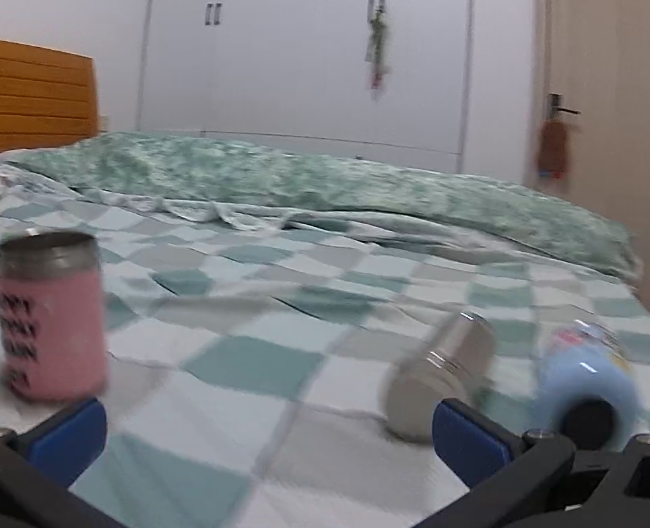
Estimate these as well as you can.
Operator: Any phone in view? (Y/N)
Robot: N
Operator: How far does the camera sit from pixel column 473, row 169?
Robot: 2.14 metres
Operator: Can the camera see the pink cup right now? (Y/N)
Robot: Y
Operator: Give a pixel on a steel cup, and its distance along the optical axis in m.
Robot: column 443, row 376, 0.31 metres
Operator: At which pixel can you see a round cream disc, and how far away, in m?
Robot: I can't tell, because I don't see any round cream disc.
